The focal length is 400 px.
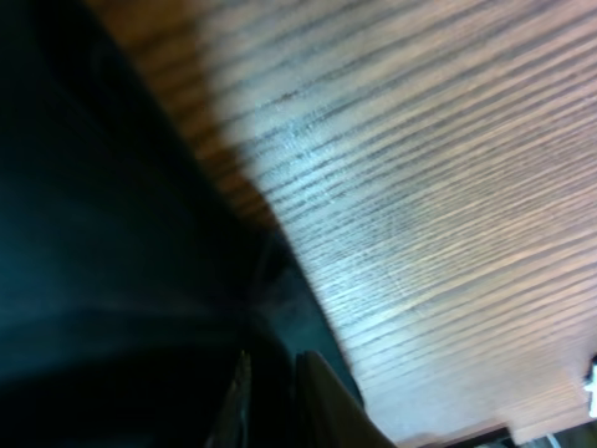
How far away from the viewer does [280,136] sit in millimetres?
100

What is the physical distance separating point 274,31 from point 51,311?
104 mm

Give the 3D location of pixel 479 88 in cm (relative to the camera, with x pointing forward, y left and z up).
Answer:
(10.4, -4.5, 3.4)

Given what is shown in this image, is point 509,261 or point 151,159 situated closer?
point 151,159

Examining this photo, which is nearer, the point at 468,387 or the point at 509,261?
the point at 509,261

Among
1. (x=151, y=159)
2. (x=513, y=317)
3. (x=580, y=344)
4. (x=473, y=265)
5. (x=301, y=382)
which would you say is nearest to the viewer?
(x=301, y=382)

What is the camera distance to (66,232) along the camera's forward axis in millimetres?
103

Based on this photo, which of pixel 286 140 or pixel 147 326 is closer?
pixel 286 140

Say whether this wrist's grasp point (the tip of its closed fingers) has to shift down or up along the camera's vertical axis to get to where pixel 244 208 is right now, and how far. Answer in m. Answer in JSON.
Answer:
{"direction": "up", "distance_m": 0.039}

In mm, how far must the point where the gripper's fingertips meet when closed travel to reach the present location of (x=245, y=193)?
46

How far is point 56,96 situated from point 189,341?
9.5 centimetres

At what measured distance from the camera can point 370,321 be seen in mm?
165

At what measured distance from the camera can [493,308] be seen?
0.589ft

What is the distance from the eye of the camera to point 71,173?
93 mm

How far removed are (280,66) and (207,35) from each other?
0.017 metres

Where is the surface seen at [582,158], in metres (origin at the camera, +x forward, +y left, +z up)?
(0.130, -0.087, 0.020)

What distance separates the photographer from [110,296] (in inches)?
4.78

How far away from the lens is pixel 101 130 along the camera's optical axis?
88mm

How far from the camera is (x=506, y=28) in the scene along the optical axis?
9.5 centimetres

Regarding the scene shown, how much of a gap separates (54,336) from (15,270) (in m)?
0.031

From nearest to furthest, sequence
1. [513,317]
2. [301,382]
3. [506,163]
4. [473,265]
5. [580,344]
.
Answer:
[301,382]
[506,163]
[473,265]
[513,317]
[580,344]

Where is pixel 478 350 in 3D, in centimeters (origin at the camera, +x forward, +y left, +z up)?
(20.5, -8.8, -6.2)

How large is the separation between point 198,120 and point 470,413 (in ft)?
0.863

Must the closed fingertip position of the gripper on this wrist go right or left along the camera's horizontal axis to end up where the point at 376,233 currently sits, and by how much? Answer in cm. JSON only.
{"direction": "right", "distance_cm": 3.1}

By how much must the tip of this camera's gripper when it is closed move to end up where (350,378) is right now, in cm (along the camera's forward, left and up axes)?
(10.0, -3.1, -4.0)

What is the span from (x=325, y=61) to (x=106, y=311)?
10.0cm

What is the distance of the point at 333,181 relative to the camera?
0.113m
